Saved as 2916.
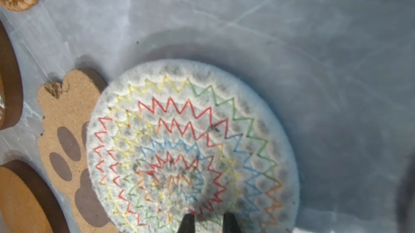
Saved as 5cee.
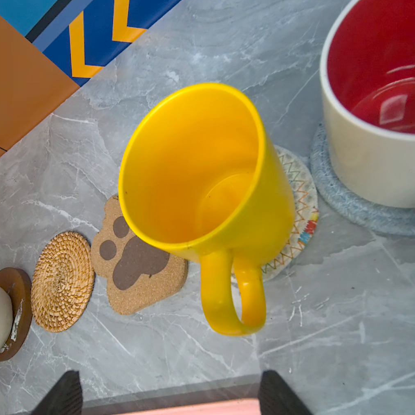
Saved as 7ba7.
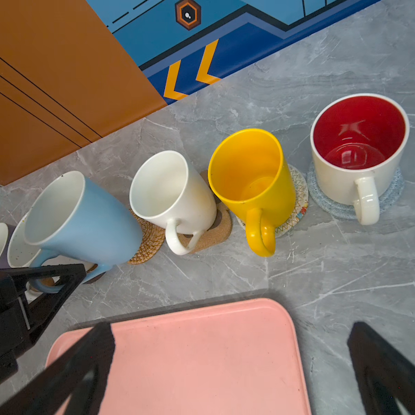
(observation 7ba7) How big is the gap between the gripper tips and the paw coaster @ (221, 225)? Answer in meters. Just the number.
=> 0.242
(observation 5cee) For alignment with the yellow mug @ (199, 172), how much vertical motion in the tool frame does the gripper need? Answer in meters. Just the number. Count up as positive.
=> 0.031
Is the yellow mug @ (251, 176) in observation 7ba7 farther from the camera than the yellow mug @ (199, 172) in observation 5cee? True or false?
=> true
